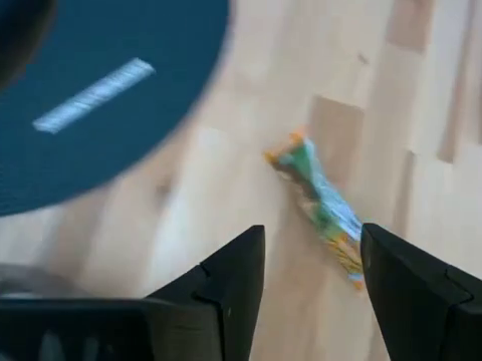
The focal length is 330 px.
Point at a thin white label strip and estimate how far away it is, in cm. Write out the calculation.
Position in the image: (128, 75)
Edge pixels: (39, 130), (148, 63)
Apparent size = sqrt((148 - 39)^2 + (130 - 63)^2) = 128 px
Physical size: about 10.2 cm
Distance from the camera = focal length * physical size / apparent size = 330 * 10.2 / 128 = 26.3 cm
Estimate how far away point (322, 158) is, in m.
0.277
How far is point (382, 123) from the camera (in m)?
0.289
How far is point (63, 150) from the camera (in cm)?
25.6
